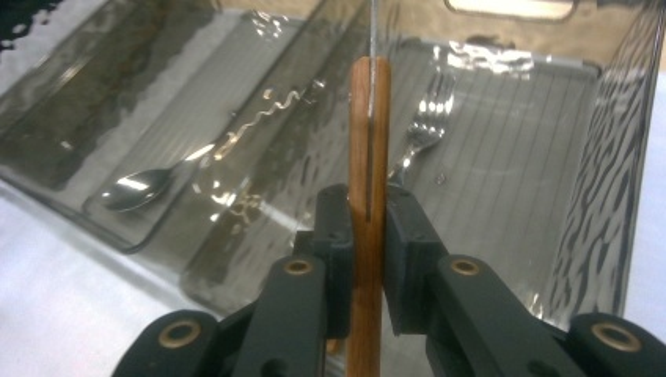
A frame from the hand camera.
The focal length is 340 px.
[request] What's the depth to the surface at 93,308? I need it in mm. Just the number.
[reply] 233
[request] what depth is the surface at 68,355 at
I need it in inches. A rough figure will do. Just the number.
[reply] 9
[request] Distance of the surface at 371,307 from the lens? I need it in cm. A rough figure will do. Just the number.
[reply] 8
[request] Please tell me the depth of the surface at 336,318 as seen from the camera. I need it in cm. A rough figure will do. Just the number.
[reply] 7
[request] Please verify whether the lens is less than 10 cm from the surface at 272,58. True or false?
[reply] False
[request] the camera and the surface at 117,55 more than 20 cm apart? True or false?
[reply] True
